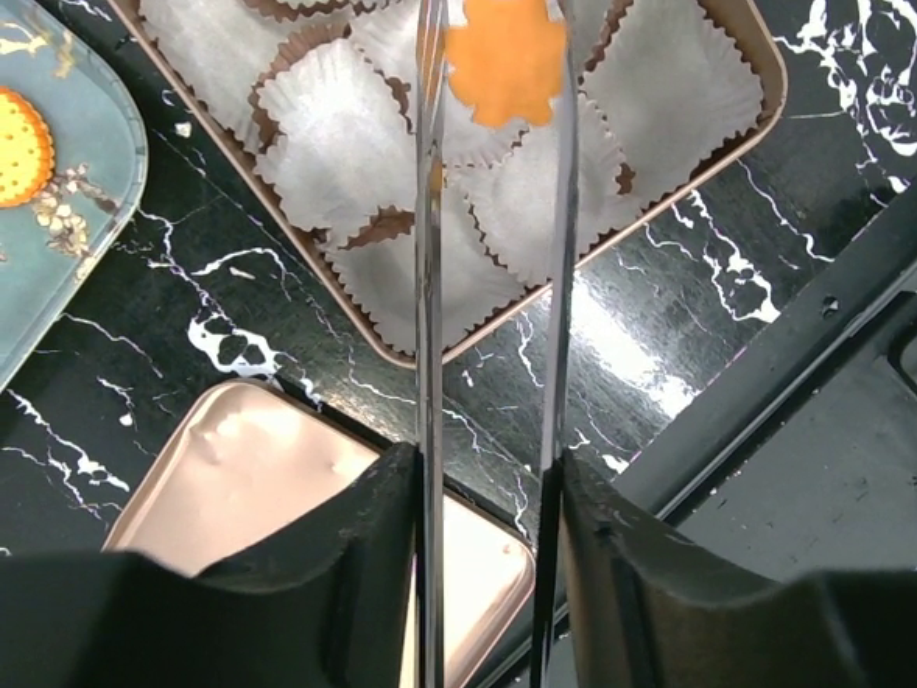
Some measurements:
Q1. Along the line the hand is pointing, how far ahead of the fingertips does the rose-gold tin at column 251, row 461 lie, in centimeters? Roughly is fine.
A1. I'd say 7 centimeters.

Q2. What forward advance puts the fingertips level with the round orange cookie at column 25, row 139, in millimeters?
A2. 147 millimeters in the pointing direction.

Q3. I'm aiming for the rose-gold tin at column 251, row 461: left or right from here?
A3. Left, no doubt.

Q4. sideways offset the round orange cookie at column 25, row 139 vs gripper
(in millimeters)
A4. 191 millimeters left, more or less.

